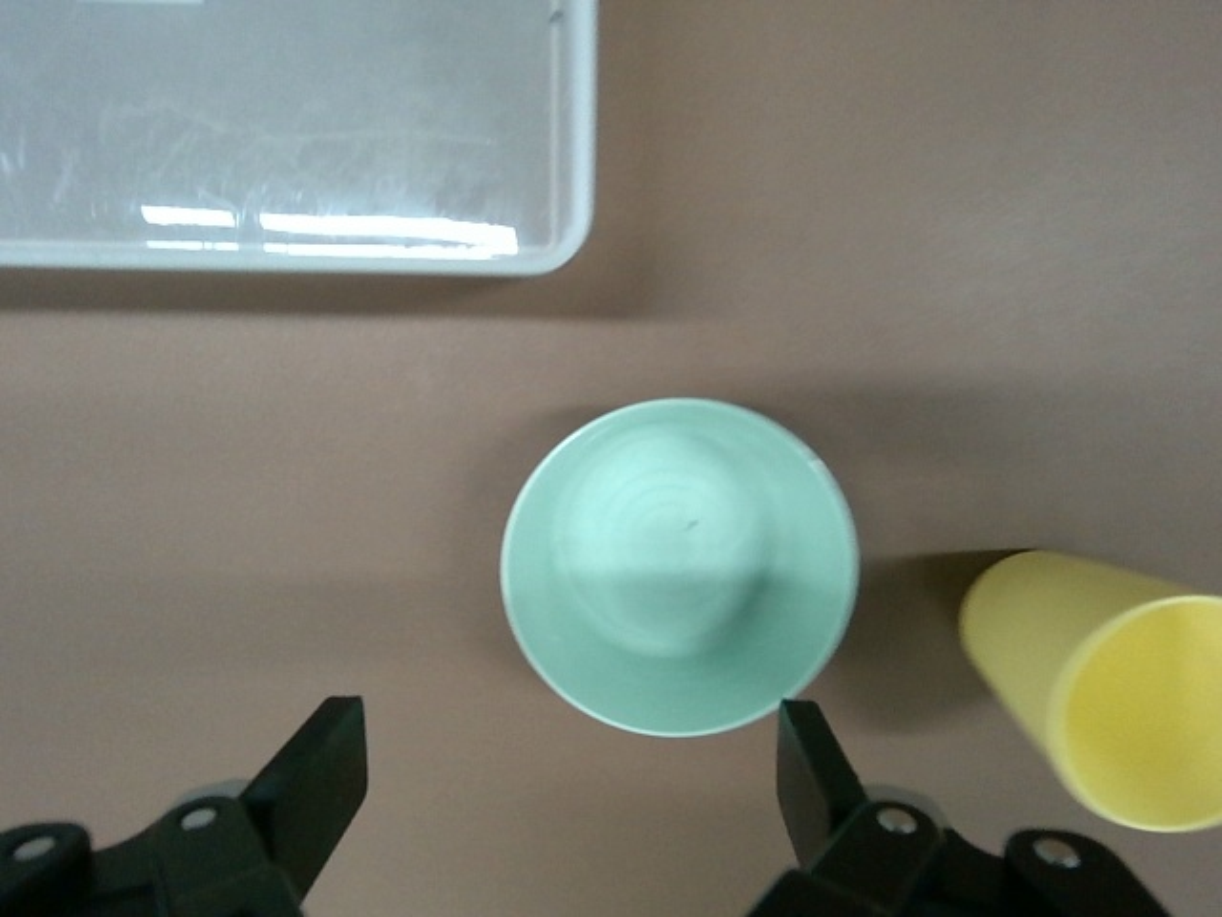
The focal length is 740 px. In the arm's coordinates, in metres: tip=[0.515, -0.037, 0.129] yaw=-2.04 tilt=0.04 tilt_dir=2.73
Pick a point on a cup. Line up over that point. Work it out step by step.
Cup: pixel (680, 545)
Going straight down, the gripper lands at: (590, 577)
Gap right in the picture ≈ 0.036 m
Gap up in the picture ≈ 0.014 m
Picture right, in the arm's axes = (cos(yaw), sin(yaw)) = (cos(-2.04), sin(-2.04)) = (-0.452, -0.892)
Picture up, in the arm's axes = (-sin(yaw), cos(yaw)) = (0.892, -0.452)
Move = gap right * picture right + gap up * picture up = 0.036 * (-0.452, -0.892) + 0.014 * (0.892, -0.452) = (-0.004, -0.038) m
Goal = tip + move = (0.515, -0.037) + (-0.004, -0.038) = (0.511, -0.075) m
Distance to move = sqrt((-0.004)^2 + (-0.038)^2) = 0.038 m
Lined up before the move (within 0.02 m)? 0.038 >= 0.02, so no
